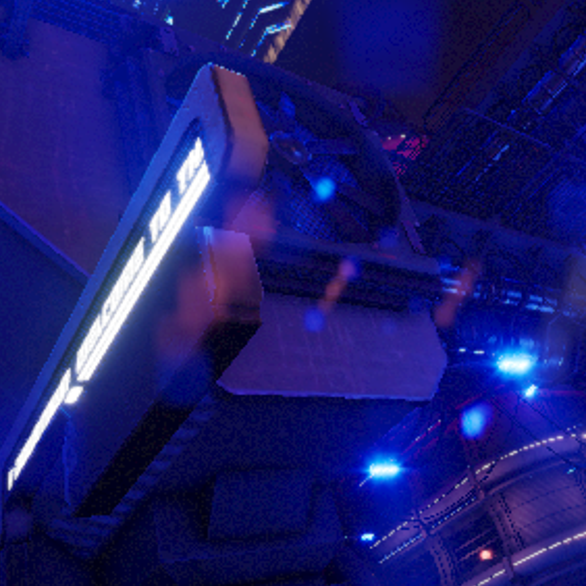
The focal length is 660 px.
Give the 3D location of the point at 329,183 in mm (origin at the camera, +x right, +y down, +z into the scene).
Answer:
(616, -1653, 10057)

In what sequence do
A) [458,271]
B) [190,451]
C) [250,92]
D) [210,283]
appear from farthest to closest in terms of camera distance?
1. [458,271]
2. [190,451]
3. [250,92]
4. [210,283]

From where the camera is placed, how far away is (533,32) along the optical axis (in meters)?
18.7

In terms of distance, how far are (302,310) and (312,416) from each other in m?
1.41

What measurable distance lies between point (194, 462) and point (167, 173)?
5.21 m

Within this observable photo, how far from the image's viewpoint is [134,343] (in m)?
4.58

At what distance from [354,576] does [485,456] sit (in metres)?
9.18

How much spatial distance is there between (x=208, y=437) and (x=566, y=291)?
11511mm

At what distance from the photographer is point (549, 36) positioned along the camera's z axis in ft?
61.6

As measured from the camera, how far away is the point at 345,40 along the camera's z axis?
3036 inches

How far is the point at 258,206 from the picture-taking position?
9.11 m

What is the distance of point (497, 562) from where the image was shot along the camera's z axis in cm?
3254

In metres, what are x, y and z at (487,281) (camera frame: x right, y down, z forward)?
(4.71, -0.28, 15.37)

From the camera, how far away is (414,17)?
74004 millimetres

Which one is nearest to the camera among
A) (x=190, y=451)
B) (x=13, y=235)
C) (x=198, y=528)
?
(x=13, y=235)

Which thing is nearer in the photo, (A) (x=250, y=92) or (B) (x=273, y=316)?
(A) (x=250, y=92)

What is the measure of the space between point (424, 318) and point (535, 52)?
486 inches

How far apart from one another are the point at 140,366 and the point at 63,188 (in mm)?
4535

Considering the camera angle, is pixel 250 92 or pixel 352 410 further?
pixel 352 410

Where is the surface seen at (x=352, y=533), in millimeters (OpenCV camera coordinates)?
(3818, 14397, 39912)

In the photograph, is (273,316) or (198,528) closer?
(273,316)

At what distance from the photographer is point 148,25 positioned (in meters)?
9.74

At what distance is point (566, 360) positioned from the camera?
17.8 metres
